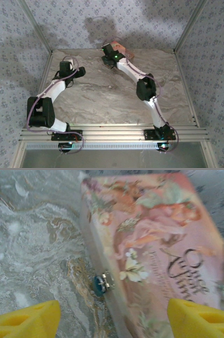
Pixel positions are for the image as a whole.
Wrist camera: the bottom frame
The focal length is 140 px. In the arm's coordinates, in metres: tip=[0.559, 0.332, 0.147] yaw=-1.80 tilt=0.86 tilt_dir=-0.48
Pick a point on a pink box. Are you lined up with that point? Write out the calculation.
Pink box: at (157, 250)
Spot straight below the gripper: (91, 307)
Error right in the picture ≈ 0.065 m
Error up in the picture ≈ 0.061 m
Picture right, in the arm's axes = (cos(yaw), sin(yaw)) = (cos(-1.80), sin(-1.80)) = (-0.227, -0.974)
Picture up, in the arm's axes = (-sin(yaw), cos(yaw)) = (0.974, -0.227)
Move = error right × picture right + error up × picture up = 0.065 × (-0.227, -0.974) + 0.061 × (0.974, -0.227) = (0.045, -0.077) m
Target = tip + move = (0.559, 0.332) + (0.045, -0.077) = (0.604, 0.255) m
Distance to move = √(0.045² + (-0.077)²) = 0.089 m
Lined up (within 0.02 m)? 0.089 ≥ 0.02, so no
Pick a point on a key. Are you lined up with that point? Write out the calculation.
Key: at (99, 285)
Spot straight below the gripper: (91, 307)
Error right in the picture ≈ 0.002 m
Error up in the picture ≈ 0.025 m
Picture right, in the arm's axes = (cos(yaw), sin(yaw)) = (cos(-1.80), sin(-1.80)) = (-0.227, -0.974)
Picture up, in the arm's axes = (-sin(yaw), cos(yaw)) = (0.974, -0.227)
Move = error right × picture right + error up × picture up = 0.002 × (-0.227, -0.974) + 0.025 × (0.974, -0.227) = (0.024, -0.008) m
Target = tip + move = (0.559, 0.332) + (0.024, -0.008) = (0.583, 0.324) m
Distance to move = √(0.024² + (-0.008)²) = 0.025 m
Lined up (within 0.02 m)? 0.025 ≥ 0.02, so no
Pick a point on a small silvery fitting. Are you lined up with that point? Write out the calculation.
Small silvery fitting: at (106, 281)
Spot straight below the gripper: (91, 307)
Error right in the picture ≈ 0.006 m
Error up in the picture ≈ 0.025 m
Picture right, in the arm's axes = (cos(yaw), sin(yaw)) = (cos(-1.80), sin(-1.80)) = (-0.227, -0.974)
Picture up, in the arm's axes = (-sin(yaw), cos(yaw)) = (0.974, -0.227)
Move = error right × picture right + error up × picture up = 0.006 × (-0.227, -0.974) + 0.025 × (0.974, -0.227) = (0.023, -0.012) m
Target = tip + move = (0.559, 0.332) + (0.023, -0.012) = (0.582, 0.320) m
Distance to move = √(0.023² + (-0.012)²) = 0.026 m
Lined up (within 0.02 m)? 0.026 ≥ 0.02, so no
